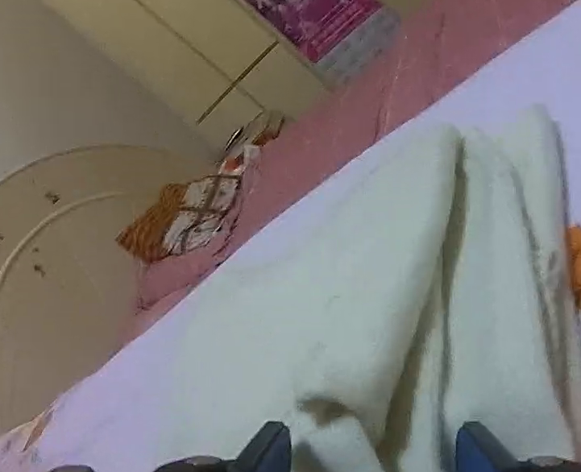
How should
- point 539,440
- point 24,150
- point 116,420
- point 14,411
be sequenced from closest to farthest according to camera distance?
1. point 539,440
2. point 116,420
3. point 14,411
4. point 24,150

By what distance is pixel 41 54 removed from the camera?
2299 mm

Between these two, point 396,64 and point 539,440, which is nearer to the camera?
point 539,440

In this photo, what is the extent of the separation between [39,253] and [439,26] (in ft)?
4.325

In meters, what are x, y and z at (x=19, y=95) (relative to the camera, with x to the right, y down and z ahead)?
(-1.043, -0.550, 2.090)

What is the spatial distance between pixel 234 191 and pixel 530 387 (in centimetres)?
195.3

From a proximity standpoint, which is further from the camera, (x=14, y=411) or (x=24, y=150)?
(x=24, y=150)

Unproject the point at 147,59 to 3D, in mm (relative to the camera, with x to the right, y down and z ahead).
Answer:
(-666, -809, 2611)

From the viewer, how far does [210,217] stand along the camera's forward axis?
193.9 cm

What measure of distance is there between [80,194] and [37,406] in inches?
31.69

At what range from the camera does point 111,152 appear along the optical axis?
7.331 ft

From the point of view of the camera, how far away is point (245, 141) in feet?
8.678

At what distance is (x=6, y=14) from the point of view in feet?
7.410

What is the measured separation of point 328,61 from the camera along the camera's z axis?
8.256ft

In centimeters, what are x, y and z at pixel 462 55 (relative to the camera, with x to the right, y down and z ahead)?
(33.7, -37.2, 114.7)

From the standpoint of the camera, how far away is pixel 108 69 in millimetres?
2563

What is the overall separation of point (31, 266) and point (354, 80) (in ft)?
3.816

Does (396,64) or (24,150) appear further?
(24,150)

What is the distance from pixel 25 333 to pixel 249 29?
1572mm

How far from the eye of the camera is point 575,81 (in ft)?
0.804

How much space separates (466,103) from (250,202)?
1.629 metres

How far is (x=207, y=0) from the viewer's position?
2426 millimetres

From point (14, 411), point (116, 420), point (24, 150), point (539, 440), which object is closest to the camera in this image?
point (539, 440)
